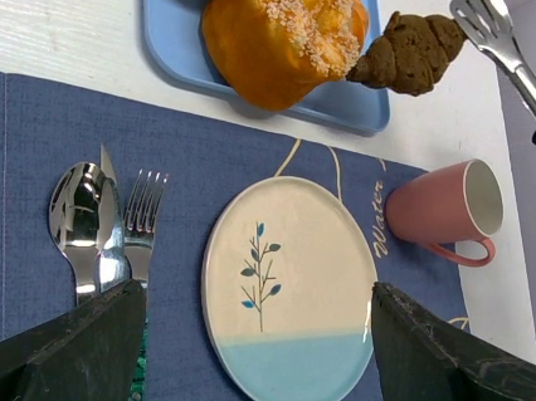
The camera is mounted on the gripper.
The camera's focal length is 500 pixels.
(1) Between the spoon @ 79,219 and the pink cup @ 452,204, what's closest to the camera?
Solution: the spoon
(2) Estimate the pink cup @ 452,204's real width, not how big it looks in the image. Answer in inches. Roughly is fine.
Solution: approximately 5 inches
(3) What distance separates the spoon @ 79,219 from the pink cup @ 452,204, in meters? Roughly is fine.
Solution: approximately 0.35 meters
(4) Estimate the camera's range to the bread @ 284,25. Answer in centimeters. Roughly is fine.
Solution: approximately 36 centimeters
